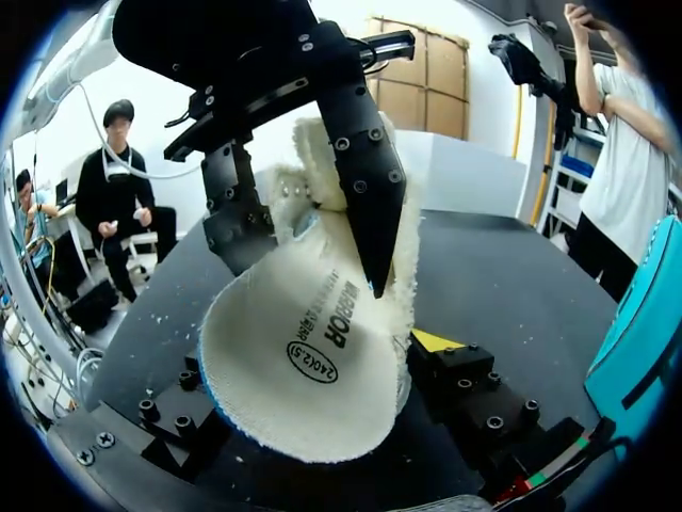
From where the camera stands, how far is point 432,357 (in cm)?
7.7

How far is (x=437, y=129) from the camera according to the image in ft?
4.239

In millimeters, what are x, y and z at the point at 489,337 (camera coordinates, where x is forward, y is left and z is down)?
(141, -119, 68)

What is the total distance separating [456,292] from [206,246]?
0.915 feet

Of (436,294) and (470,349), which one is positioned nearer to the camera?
(470,349)

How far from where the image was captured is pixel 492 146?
143.1 centimetres

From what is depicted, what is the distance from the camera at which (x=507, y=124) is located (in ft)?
4.341

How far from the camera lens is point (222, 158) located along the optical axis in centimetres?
9.0

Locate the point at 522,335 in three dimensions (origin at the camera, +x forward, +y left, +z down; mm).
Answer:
(137, -158, 72)

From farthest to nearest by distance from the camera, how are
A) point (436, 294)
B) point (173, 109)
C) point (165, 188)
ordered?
point (165, 188) → point (173, 109) → point (436, 294)

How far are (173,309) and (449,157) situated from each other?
1.461 feet

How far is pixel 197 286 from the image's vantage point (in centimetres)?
17.6

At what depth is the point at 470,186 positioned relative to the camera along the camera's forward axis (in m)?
0.378

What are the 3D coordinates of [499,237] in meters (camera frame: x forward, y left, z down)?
(0.317, -0.274, -0.026)

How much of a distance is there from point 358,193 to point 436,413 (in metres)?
0.088

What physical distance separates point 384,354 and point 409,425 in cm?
5.6

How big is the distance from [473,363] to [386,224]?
6.3cm

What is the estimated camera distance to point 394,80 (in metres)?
1.108

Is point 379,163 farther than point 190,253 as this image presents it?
No

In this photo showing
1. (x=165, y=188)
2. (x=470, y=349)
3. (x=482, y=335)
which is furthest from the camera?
(x=165, y=188)

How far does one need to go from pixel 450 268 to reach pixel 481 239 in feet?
0.423

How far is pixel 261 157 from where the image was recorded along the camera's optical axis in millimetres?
1419

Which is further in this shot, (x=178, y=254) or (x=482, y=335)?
(x=178, y=254)
